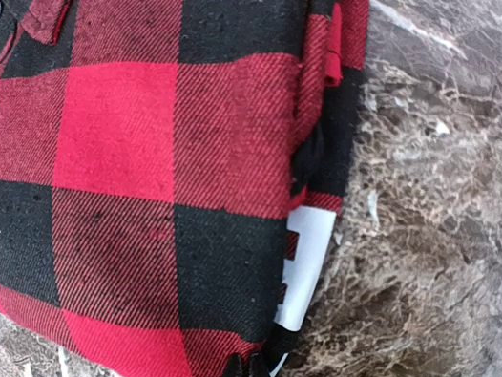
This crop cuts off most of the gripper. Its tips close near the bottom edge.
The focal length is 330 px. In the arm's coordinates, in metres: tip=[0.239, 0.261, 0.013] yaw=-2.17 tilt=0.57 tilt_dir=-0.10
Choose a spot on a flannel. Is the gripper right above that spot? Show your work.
Flannel: at (133, 108)
Spot straight below the gripper: (250, 358)
Offset right in the picture ≈ -0.022 m
Offset up in the picture ≈ 0.075 m
Picture right, in the arm's axes = (cos(yaw), sin(yaw)) = (cos(-2.17), sin(-2.17)) = (-0.564, -0.826)
Picture up, in the arm's axes = (-sin(yaw), cos(yaw)) = (0.826, -0.564)
Move = offset right × picture right + offset up × picture up = -0.022 × (-0.564, -0.826) + 0.075 × (0.826, -0.564) = (0.074, -0.024) m
Goal = tip + move = (0.239, 0.261) + (0.074, -0.024) = (0.313, 0.237) m
Length of the move = √(0.074² + (-0.024)²) = 0.078 m
Lined up (within 0.02 m)? 0.078 ≥ 0.02, so no
